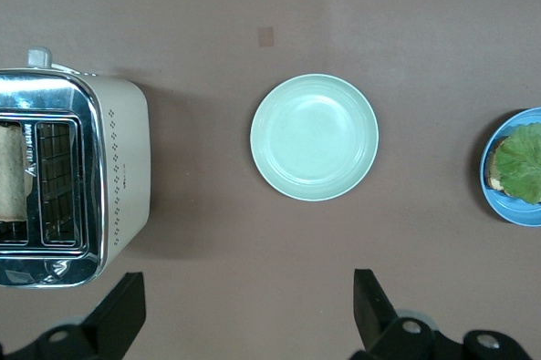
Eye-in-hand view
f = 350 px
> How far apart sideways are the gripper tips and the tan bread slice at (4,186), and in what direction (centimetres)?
Just about 28.2 centimetres to the left.
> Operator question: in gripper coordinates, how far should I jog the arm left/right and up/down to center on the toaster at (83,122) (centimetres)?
The gripper should go 19.5 centimetres to the left and 6.8 centimetres up.
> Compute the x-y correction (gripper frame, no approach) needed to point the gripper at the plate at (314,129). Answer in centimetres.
The sideways and vertical offset from the gripper's axis to the plate at (314,129) is 7.4 centimetres to the right and 5.1 centimetres up.
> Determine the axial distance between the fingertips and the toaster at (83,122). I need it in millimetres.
Around 220 millimetres to go.
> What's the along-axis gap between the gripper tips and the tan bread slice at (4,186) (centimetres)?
About 21.5 centimetres.
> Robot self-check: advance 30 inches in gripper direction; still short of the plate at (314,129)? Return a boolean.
false
